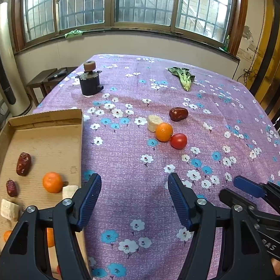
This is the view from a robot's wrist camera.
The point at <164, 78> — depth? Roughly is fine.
~45 centimeters
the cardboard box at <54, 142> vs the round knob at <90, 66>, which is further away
the round knob
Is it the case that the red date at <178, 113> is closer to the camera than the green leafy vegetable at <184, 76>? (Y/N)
Y
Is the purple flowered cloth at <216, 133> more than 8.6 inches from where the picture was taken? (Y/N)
Y
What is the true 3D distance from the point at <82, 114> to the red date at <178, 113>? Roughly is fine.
~20 centimeters
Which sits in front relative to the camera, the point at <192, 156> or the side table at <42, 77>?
the point at <192, 156>
